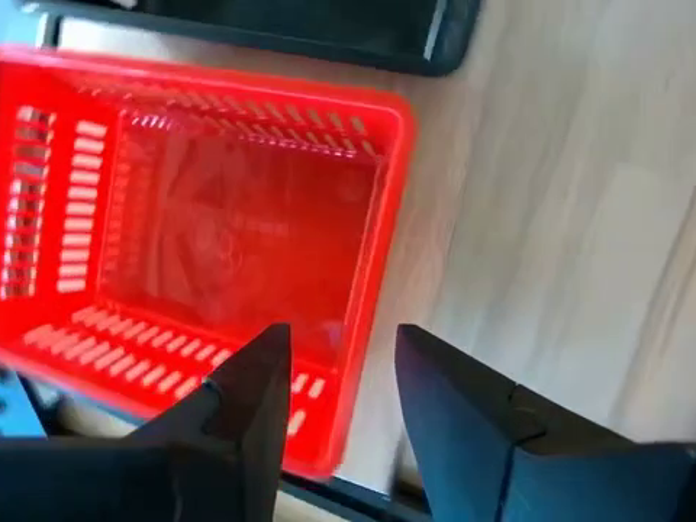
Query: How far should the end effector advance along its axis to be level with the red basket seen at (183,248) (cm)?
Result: 12.3 cm
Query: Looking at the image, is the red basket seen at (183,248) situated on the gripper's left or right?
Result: left
